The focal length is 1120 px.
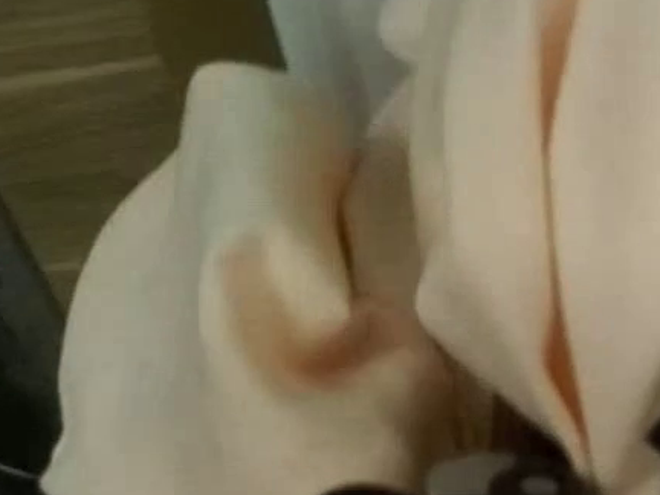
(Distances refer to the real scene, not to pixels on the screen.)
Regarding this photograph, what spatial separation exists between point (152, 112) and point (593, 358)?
71.1cm

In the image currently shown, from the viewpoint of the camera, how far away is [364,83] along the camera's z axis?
1.165 feet

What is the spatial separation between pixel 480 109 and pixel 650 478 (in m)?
0.049

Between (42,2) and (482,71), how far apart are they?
0.703 m

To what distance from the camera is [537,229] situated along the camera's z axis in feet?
0.427

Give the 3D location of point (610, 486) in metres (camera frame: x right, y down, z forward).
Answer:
(0.033, 0.028, 0.131)

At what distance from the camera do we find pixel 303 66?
33.9cm

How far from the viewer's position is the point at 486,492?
127mm

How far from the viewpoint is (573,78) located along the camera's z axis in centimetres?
13.0

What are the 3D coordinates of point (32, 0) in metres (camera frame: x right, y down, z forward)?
(-0.203, -0.169, 0.786)

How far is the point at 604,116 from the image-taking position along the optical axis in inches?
5.07

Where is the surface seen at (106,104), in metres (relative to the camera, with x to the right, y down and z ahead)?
(-0.161, -0.103, 0.821)

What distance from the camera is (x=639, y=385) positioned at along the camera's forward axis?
128 millimetres

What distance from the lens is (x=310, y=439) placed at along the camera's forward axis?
144mm

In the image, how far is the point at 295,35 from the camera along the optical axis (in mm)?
332

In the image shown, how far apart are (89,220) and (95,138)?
3.14 inches

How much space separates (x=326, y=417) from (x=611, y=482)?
0.037 meters

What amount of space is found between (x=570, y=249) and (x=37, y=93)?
751 millimetres
